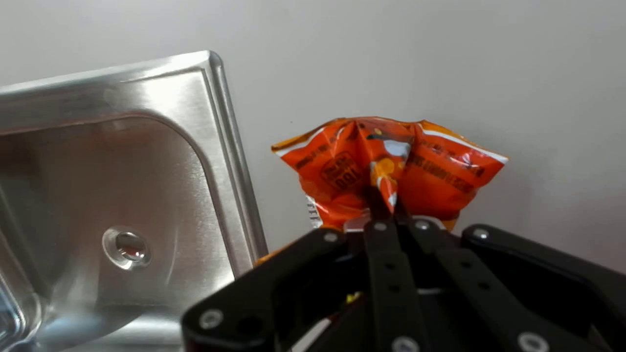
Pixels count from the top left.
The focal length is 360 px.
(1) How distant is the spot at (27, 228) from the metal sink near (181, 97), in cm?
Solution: 38.9 cm.
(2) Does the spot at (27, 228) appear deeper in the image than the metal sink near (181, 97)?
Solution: Yes.
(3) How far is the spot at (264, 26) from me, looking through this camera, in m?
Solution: 0.221 m.
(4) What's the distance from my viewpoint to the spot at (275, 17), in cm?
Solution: 21.8 cm.
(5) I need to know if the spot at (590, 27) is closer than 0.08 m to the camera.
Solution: No.
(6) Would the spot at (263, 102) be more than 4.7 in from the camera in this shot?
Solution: Yes.
